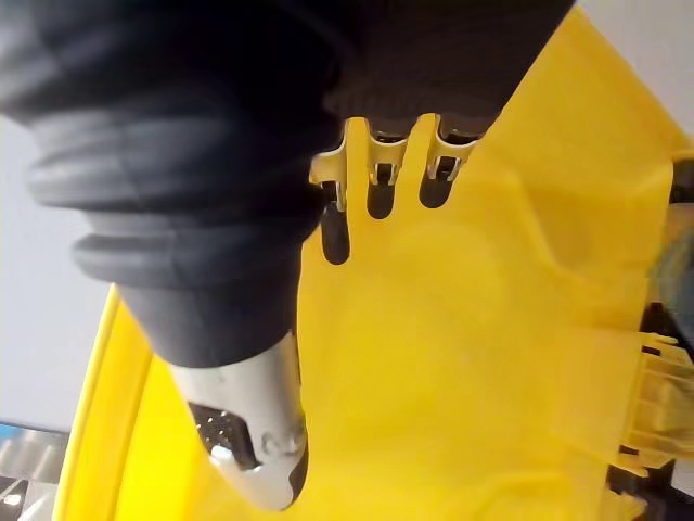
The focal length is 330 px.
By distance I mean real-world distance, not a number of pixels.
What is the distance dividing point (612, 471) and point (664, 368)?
8.7 cm

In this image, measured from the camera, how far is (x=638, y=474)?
242 millimetres

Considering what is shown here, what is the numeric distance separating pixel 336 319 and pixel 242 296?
0.150m

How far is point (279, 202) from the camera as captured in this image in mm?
54

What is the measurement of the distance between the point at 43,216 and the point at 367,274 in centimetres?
19.2

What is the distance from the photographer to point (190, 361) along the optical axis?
6.2 cm

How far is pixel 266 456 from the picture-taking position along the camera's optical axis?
83 mm

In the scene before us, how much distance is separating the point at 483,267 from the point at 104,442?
0.794 feet

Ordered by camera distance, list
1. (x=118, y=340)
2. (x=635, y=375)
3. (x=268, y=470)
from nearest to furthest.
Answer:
(x=268, y=470)
(x=118, y=340)
(x=635, y=375)

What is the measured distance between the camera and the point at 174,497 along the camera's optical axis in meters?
0.167

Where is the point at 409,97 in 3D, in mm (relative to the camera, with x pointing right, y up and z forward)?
(15, 37, 69)

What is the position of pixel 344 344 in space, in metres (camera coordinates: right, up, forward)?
(0.004, -0.045, 0.202)

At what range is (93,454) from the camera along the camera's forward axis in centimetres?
14.1

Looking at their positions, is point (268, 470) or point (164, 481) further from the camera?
point (164, 481)

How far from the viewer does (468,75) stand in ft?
0.214

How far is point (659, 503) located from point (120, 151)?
0.383 metres

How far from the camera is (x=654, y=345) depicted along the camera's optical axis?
252mm

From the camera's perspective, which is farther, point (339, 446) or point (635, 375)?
point (635, 375)

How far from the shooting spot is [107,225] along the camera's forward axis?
0.051 m

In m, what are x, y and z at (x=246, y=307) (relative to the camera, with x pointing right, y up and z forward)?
(-0.016, -0.007, 0.058)

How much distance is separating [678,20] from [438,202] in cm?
41.0

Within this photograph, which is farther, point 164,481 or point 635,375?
point 635,375

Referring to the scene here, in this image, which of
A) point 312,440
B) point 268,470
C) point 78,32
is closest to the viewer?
point 78,32
